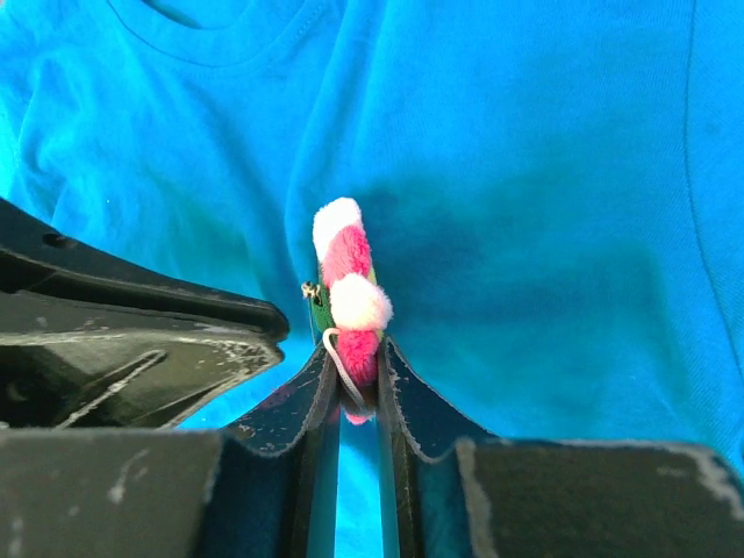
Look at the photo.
Please report the distance between the fingertips and the brooch at column 349, row 297.
=> Roughly 3.6 centimeters.
